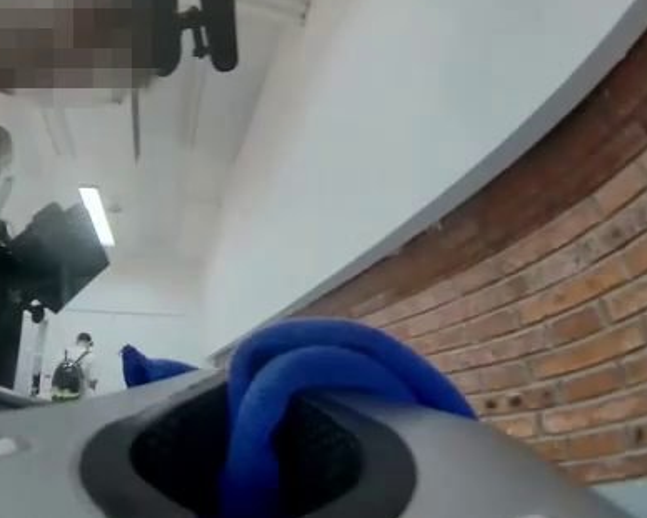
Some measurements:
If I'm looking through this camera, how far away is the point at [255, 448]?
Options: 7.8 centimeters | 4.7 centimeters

7.8 centimeters

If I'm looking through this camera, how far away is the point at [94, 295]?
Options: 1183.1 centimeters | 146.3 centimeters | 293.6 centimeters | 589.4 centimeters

293.6 centimeters

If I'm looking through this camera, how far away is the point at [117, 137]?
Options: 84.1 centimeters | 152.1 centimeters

152.1 centimeters

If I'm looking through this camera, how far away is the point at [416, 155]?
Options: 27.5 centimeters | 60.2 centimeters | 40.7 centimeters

60.2 centimeters

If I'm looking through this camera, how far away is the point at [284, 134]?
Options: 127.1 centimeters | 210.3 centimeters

127.1 centimeters

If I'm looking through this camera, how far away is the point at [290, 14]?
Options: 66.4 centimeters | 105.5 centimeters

105.5 centimeters

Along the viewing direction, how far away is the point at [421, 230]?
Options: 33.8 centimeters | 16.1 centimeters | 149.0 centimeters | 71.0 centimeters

71.0 centimeters

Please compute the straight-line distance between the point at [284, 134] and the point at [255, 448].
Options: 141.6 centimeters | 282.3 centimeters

141.6 centimeters

